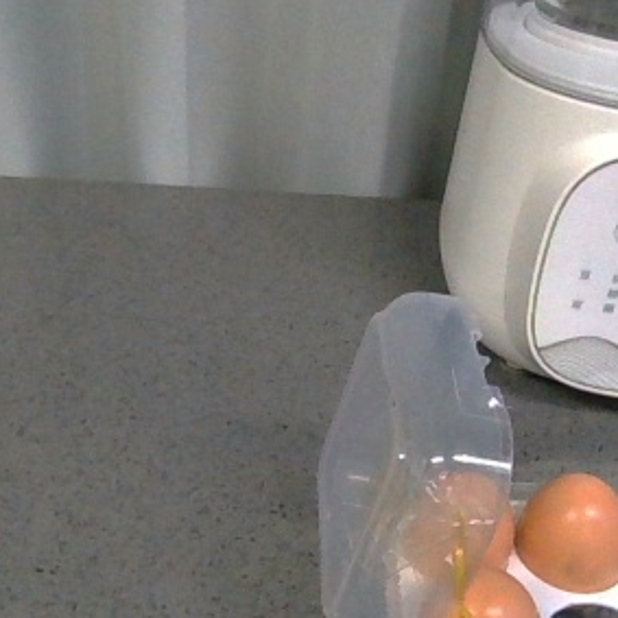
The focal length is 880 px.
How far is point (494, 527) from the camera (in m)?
0.235
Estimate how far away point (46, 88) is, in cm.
65.9
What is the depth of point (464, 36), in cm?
63.8
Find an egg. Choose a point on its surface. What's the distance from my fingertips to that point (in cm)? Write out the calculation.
Where the fingertips would meet: pixel (346, 509), depth ~ 10.2 cm
Egg: pixel (573, 525), depth ~ 32.1 cm
Forward = object depth - fingertip depth = 32.1 - 10.2 = 21.9 cm
Right of the fingertips ~ 10.3 cm
Down from the fingertips ~ 5.2 cm
Total distance = sqrt(forward**2 + right**2 + down**2) = sqrt(21.9**2 + 10.3**2 + 5.2**2) = 24.8 cm
